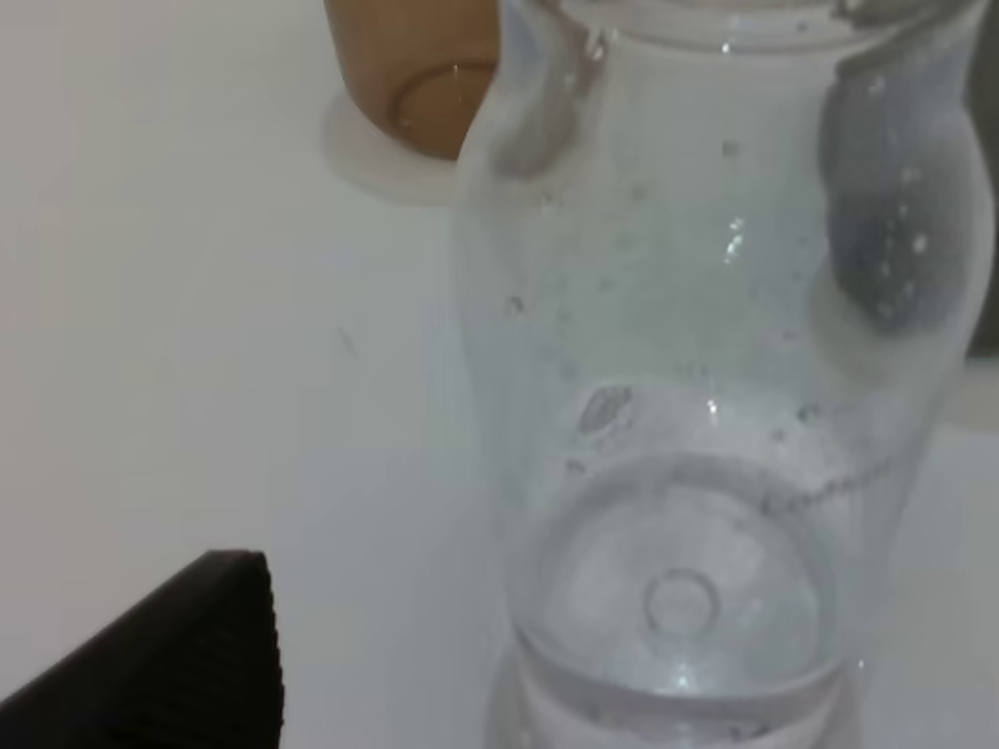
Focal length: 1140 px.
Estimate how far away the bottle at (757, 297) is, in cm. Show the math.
True span ~ 12.2 cm
Edges: (458, 297), (983, 297)
Apparent span = 983 - 458 = 525 px
Depth = focal length * true span / apparent span = 1140 * 12.2 / 525 = 26.5 cm
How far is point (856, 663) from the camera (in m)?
0.207
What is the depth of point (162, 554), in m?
0.224
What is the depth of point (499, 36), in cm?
32.1
